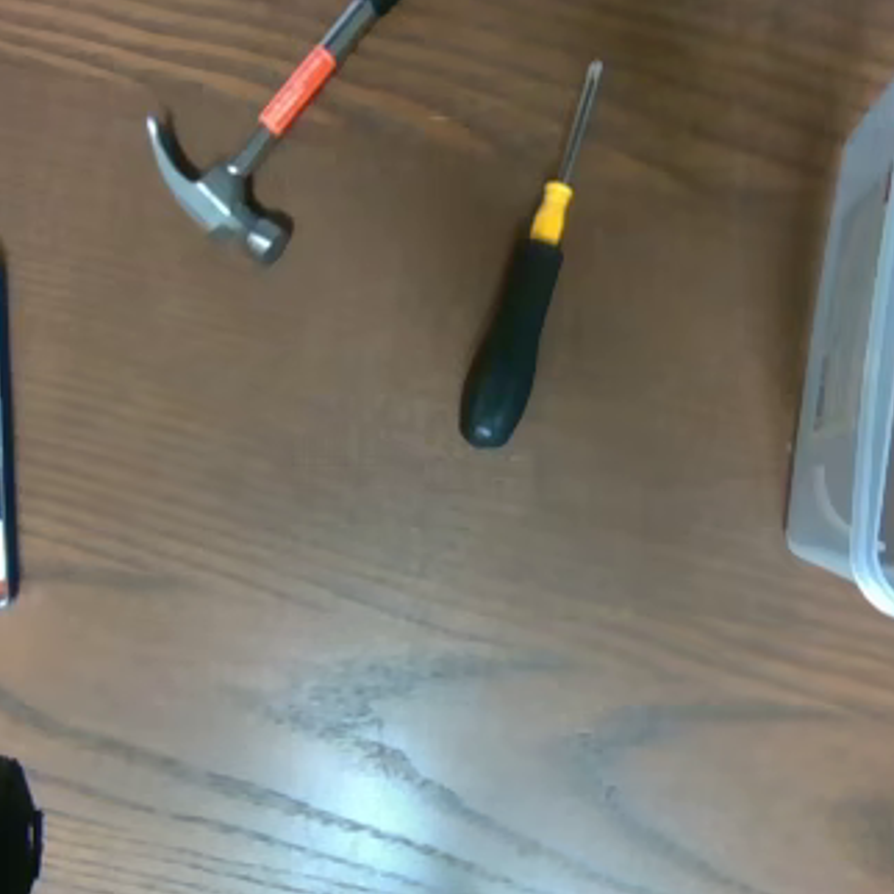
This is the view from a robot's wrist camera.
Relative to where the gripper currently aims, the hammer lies 9.8 centimeters left and 2.6 centimeters up.
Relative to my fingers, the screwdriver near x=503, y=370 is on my right.
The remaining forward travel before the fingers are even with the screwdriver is 24.3 centimeters.
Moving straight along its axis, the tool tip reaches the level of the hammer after 27.8 centimeters.
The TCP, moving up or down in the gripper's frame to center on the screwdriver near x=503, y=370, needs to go 3.1 centimeters down.
